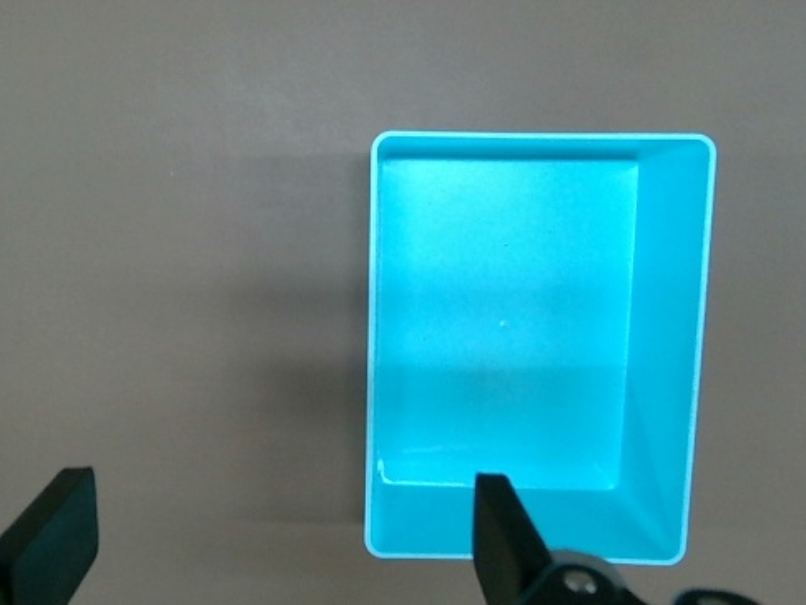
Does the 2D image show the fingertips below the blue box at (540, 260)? Yes.
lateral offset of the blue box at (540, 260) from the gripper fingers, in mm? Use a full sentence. Measured left/right from the fingertips, the blue box at (540, 260) sits 194mm to the right.
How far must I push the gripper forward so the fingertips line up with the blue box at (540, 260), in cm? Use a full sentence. The approach depth from the fingertips to the blue box at (540, 260) is about 39.5cm.
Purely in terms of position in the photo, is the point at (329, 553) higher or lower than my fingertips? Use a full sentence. In the photo, the point at (329, 553) appears lower than the fingertips.
